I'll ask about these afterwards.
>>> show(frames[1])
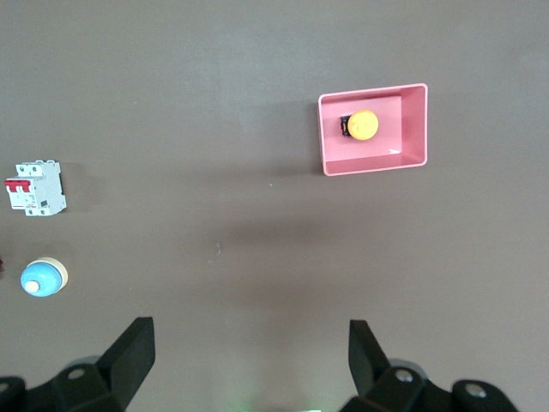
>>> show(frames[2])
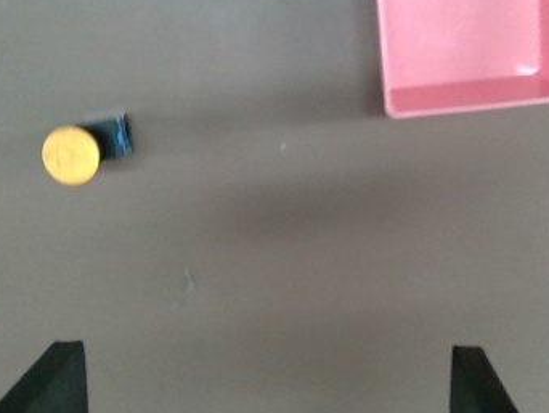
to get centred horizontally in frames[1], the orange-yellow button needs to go left.
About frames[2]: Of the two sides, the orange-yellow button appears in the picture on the left.
